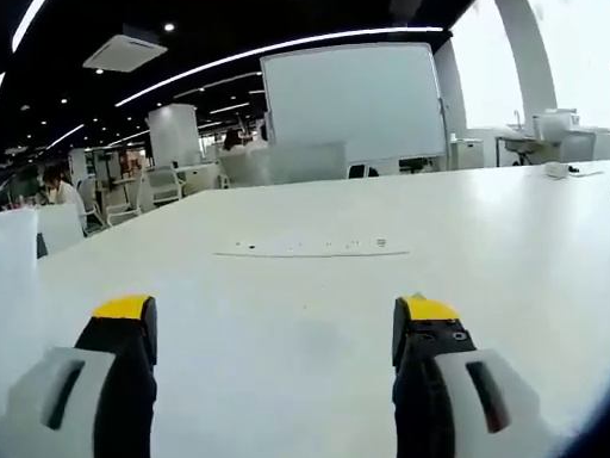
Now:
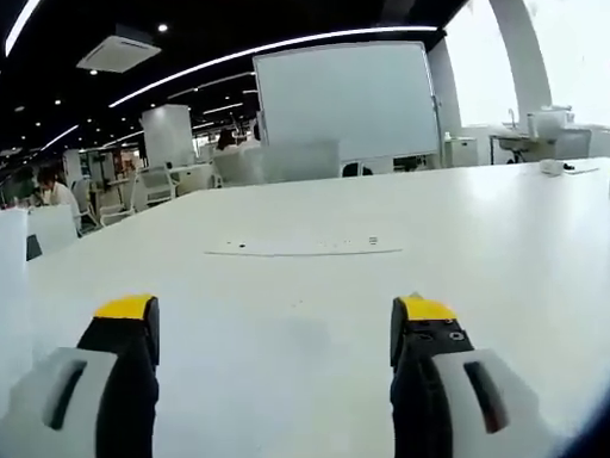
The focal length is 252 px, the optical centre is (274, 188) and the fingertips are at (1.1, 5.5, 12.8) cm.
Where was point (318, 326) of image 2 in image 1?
[325, 328]
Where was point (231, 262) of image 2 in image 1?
[239, 264]
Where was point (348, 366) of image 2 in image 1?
[354, 366]
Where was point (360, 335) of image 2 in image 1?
[366, 336]
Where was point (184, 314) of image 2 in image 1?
[187, 314]
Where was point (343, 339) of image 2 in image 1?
[349, 340]
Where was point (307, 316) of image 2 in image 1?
[315, 317]
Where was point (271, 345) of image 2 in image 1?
[279, 346]
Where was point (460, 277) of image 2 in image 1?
[463, 278]
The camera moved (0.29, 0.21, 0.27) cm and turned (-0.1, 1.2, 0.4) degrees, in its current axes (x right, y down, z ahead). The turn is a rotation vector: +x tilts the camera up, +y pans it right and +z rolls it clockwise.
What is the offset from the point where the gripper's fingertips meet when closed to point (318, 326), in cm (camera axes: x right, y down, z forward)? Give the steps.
In image 1: (325, 328)
Lens distortion: too large to triangulate
Estimated depth ~ 18.8 cm
Right of the camera ~ 3.7 cm
Down from the camera ~ 11.7 cm
Offset = (right, down, depth) - fingertips = (3.7, 11.7, 18.8) - (1.1, 5.5, 12.8) = (2.6, 6.2, 6.0) cm
Between the fingers? no
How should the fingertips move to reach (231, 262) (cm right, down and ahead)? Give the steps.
In image 1: (239, 264)
Lens distortion: small
With the camera's turn undone = (239, 264) rotated by (0.1, -1.2, -0.4) degrees = (234, 264)
Disparity in x = 234 - 231 = 3 px, too small to triangulate
Estimated depth ~ 33.9 cm
Right of the camera ~ -6.0 cm
Down from the camera ~ 10.5 cm
Offset = (right, down, depth) - fingertips = (-6.0, 10.5, 33.9) - (1.1, 5.5, 12.8) = (-7.1, 5.0, 21.1) cm
Between the fingers? no
